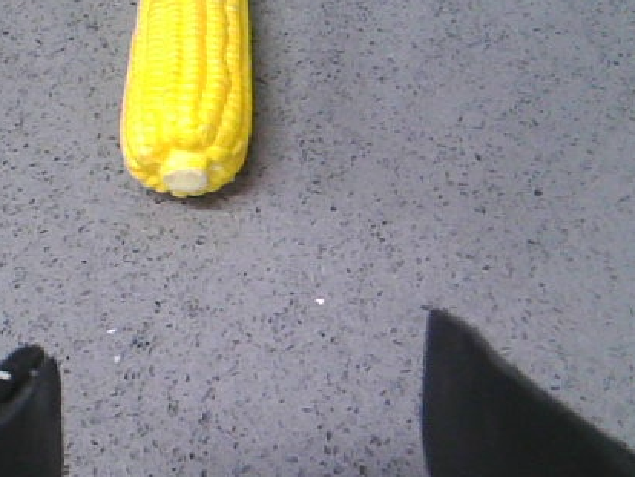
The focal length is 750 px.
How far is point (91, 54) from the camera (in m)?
0.350
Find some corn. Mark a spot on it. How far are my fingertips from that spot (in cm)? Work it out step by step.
Where the fingertips would meet: pixel (250, 396), depth ≈ 11.7 cm
Corn: pixel (186, 108), depth ≈ 27.5 cm
Forward = object depth − fingertip depth = 27.5 − 11.7 = 15.8 cm
Right of the fingertips ≈ -1.9 cm
Down from the fingertips ≈ -6.2 cm
Total distance = √(forward² + right² + down²) = √(15.8² + (-1.9)² + (-6.2)²) = 17.1 cm
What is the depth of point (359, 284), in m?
0.283
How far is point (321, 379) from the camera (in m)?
0.262
